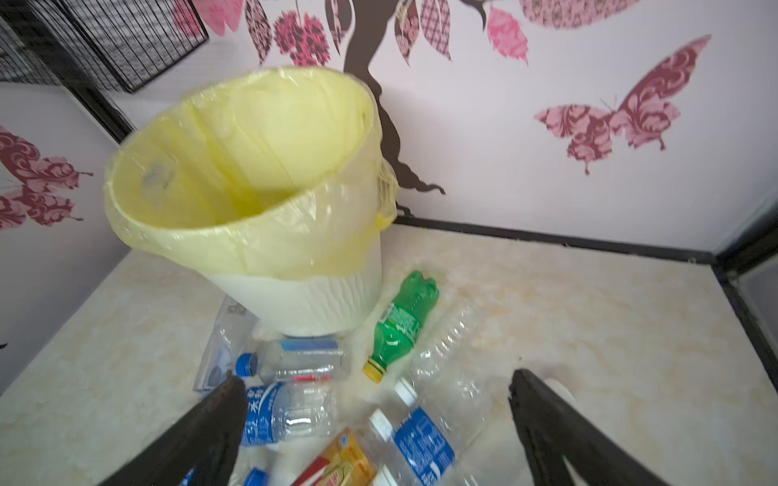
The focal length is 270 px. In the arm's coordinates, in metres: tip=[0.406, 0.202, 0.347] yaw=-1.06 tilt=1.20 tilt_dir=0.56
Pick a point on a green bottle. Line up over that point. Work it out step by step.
Green bottle: pixel (398, 328)
Going straight down, the gripper lands at: (404, 456)
Error right in the image: about 0.000 m
Error up in the image: about 0.134 m
Image right, in the arm's axes = (cos(yaw), sin(yaw)) = (cos(-1.06), sin(-1.06)) = (0.489, -0.872)
Image up, in the arm's axes = (-sin(yaw), cos(yaw)) = (0.872, 0.489)
Move = error right * image right + error up * image up = 0.000 * (0.489, -0.872) + 0.134 * (0.872, 0.489) = (0.117, 0.066) m
Goal = tip + move = (0.406, 0.202) + (0.117, 0.066) = (0.523, 0.268) m
Length of the move = sqrt(0.117^2 + 0.066^2) = 0.134 m
Lined up already (within 0.02 m)? 0.134 >= 0.02, so no
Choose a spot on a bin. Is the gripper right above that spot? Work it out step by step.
Bin: pixel (252, 184)
Going straight down, the gripper lands at: (404, 456)
Error right in the image: about -0.218 m
Error up in the image: about 0.321 m
Image right, in the arm's axes = (cos(yaw), sin(yaw)) = (cos(-1.06), sin(-1.06)) = (0.489, -0.872)
Image up, in the arm's axes = (-sin(yaw), cos(yaw)) = (0.872, 0.489)
Move = error right * image right + error up * image up = -0.218 * (0.489, -0.872) + 0.321 * (0.872, 0.489) = (0.173, 0.347) m
Goal = tip + move = (0.406, 0.202) + (0.173, 0.347) = (0.579, 0.549) m
Length of the move = sqrt(0.173^2 + 0.347^2) = 0.388 m
Lined up (within 0.02 m)? 0.388 >= 0.02, so no
